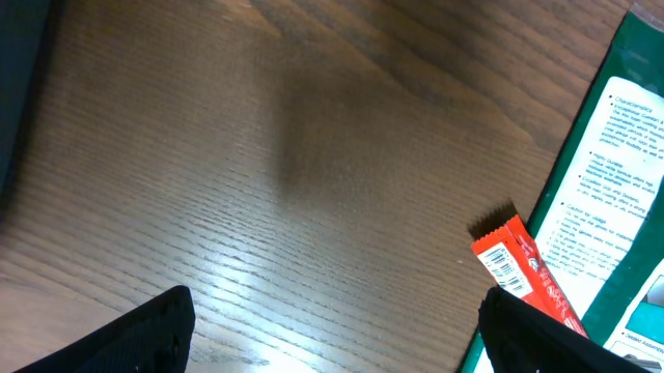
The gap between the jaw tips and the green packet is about 7 inches.
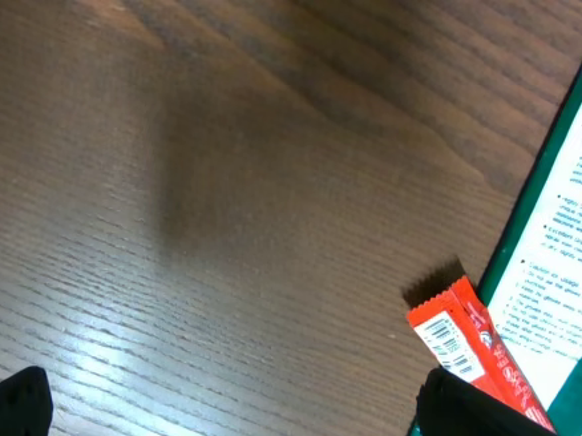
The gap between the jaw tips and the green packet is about 7 inches.
